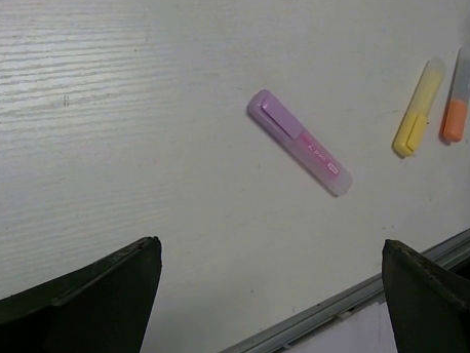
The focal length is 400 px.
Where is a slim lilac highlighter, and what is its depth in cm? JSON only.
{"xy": [299, 142], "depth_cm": 33.1}
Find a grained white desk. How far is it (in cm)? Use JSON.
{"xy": [117, 76], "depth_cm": 26.7}
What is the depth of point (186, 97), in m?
0.293
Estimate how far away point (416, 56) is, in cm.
42.8
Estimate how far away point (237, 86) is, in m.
0.314
